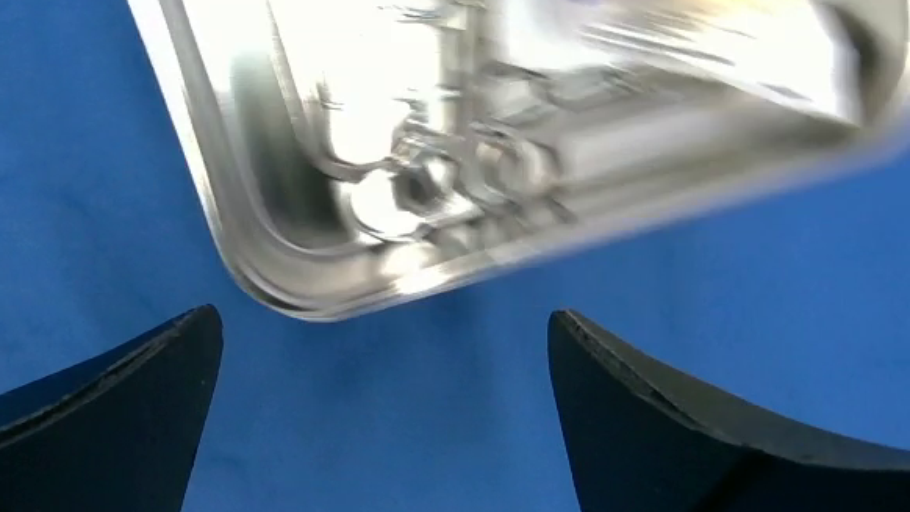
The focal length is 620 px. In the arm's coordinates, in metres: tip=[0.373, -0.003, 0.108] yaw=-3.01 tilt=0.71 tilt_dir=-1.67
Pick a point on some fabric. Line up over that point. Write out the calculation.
Fabric: at (383, 476)
Where the gripper would land: (353, 251)
Offset right in the picture ≈ 0.012 m
Offset up in the picture ≈ -0.099 m
Picture right, in the arm's axes = (cos(yaw), sin(yaw)) = (cos(-3.01), sin(-3.01)) = (-0.991, -0.131)
Picture up, in the arm's axes = (-sin(yaw), cos(yaw)) = (0.131, -0.991)
Move = offset right × picture right + offset up × picture up = 0.012 × (-0.991, -0.131) + (-0.099) × (0.131, -0.991) = (-0.025, 0.097) m
Goal = tip + move = (0.373, -0.003) + (-0.025, 0.097) = (0.348, 0.094) m
Length of the move = √((-0.025)² + 0.097²) = 0.100 m
Lined up before moving (within 0.02 m)? 0.100 ≥ 0.02, so no
